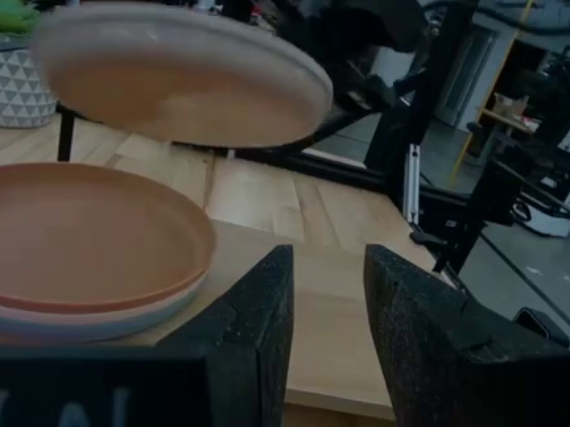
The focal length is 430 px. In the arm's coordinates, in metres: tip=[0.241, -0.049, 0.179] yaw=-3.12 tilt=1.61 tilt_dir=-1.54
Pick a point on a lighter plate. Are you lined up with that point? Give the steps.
Lighter plate: pixel (70, 322)
Going straight down, the gripper lands: below the image
Offset right in the image: about -0.103 m
Offset up in the image: about 0.105 m
Image right, in the arm's axes = (cos(yaw), sin(yaw)) = (cos(-3.12), sin(-3.12)) = (-1.000, -0.022)
Image up, in the arm's axes = (-sin(yaw), cos(yaw)) = (0.022, -1.000)
Move = offset right * image right + offset up * image up = -0.103 * (-1.000, -0.022) + 0.105 * (0.022, -1.000) = (0.105, -0.103) m
Target = tip + move = (0.241, -0.049) + (0.105, -0.103) = (0.346, -0.152) m
Distance to move = sqrt(0.105^2 + (-0.103)^2) = 0.147 m
Lined up (within 0.02 m)? 0.147 >= 0.02, so no
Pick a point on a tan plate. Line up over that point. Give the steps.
Tan plate: pixel (57, 235)
Going straight down, the gripper lands: below the image
Offset right in the image: about -0.165 m
Offset up in the image: about 0.210 m
Image right, in the arm's axes = (cos(yaw), sin(yaw)) = (cos(-3.12), sin(-3.12)) = (-1.000, -0.022)
Image up, in the arm's axes = (-sin(yaw), cos(yaw)) = (0.022, -1.000)
Move = offset right * image right + offset up * image up = -0.165 * (-1.000, -0.022) + 0.210 * (0.022, -1.000) = (0.170, -0.206) m
Target = tip + move = (0.241, -0.049) + (0.170, -0.206) = (0.411, -0.255) m
Distance to move = sqrt(0.170^2 + (-0.206)^2) = 0.267 m
Lined up already (within 0.02 m)? 0.267 >= 0.02, so no
